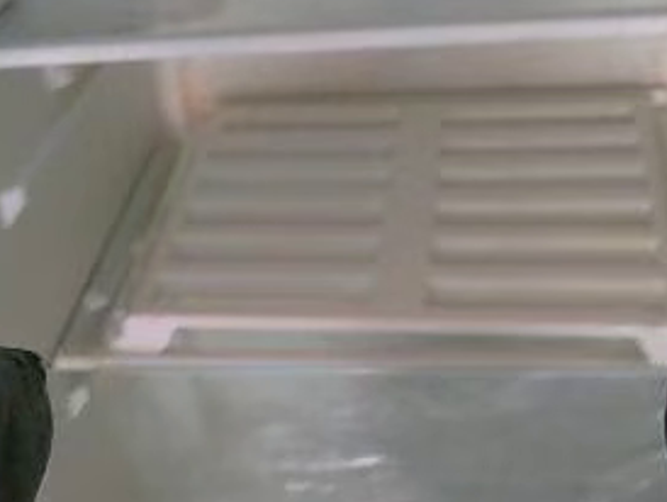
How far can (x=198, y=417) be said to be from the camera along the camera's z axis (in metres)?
0.578

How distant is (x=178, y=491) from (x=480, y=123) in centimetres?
30.8

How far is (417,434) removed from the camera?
56.1 cm

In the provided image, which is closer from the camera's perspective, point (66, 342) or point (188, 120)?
point (66, 342)

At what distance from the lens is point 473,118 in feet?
2.137

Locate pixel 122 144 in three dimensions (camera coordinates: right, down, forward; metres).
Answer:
(-0.134, -0.067, 0.626)

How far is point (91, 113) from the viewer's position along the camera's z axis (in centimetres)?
57.6

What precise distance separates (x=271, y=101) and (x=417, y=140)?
12.6 cm

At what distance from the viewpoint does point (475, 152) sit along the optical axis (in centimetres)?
61.5

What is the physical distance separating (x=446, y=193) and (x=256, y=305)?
14.0 cm

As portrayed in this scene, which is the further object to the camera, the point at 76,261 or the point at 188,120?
the point at 188,120

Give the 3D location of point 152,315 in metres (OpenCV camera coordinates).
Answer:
(-0.097, 0.034, 0.517)

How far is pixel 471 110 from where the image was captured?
658mm

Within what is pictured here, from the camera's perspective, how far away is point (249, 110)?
2.282 ft

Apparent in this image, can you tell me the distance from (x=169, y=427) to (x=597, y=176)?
0.294m

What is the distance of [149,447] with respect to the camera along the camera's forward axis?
0.615m
